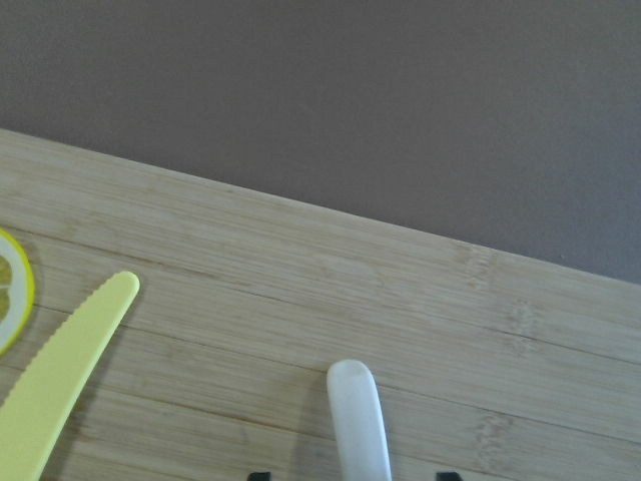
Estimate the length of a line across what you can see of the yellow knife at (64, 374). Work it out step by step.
Physical size: about 2.0 cm
Endpoints: (33, 358), (83, 385)
Apparent size = sqrt((83 - 33)^2 + (385 - 358)^2) = 57 px
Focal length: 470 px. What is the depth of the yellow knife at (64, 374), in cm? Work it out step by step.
Depth = focal length * physical size / apparent size = 470 * 2.0 / 57 = 16.5 cm
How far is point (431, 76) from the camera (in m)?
0.23
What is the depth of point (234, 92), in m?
0.21
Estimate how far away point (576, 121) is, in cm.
23.0
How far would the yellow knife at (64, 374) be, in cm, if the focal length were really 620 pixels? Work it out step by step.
Depth = focal length * physical size / apparent size = 620 * 2.0 / 57 = 21.8 cm
